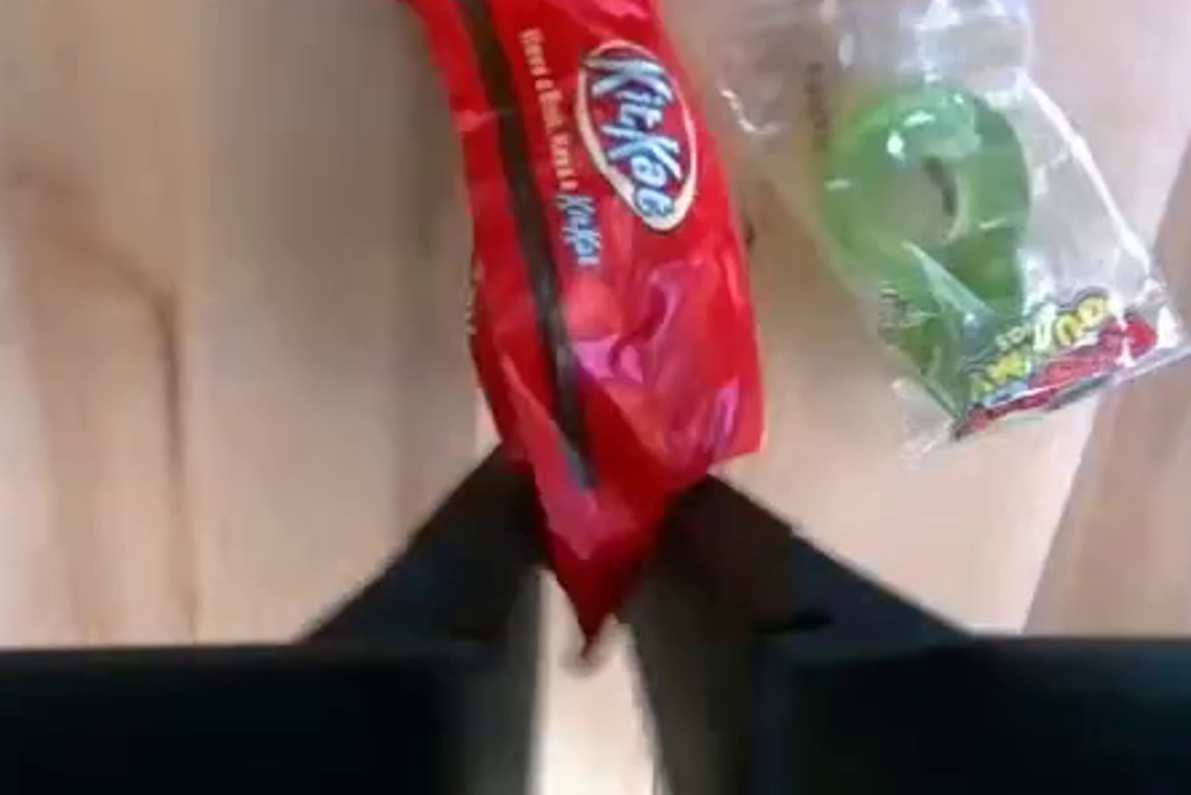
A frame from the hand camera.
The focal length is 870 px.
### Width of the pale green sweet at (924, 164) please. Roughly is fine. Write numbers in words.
twenty-three millimetres

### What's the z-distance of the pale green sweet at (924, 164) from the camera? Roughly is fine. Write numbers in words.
one hundred twelve millimetres

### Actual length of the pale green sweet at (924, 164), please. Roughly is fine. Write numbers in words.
thirty-five millimetres

